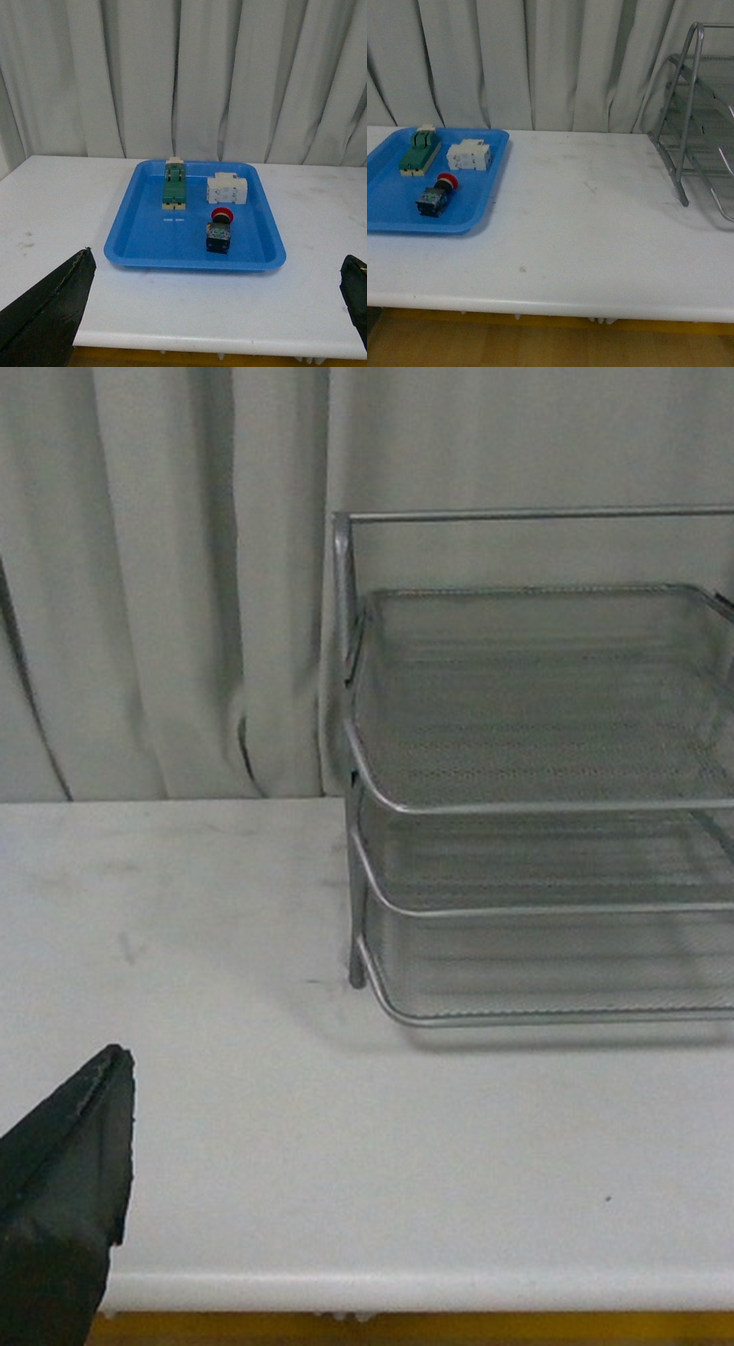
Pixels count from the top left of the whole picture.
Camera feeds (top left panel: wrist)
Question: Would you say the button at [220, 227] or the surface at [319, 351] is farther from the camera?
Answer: The button at [220, 227]

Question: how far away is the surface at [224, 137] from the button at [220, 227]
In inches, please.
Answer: 11.9 in

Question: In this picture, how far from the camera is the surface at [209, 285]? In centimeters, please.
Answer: 42.2 cm

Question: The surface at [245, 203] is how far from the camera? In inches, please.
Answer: 23.3 in

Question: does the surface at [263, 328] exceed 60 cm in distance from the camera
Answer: No

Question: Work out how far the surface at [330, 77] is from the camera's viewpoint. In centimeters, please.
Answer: 63.8 cm

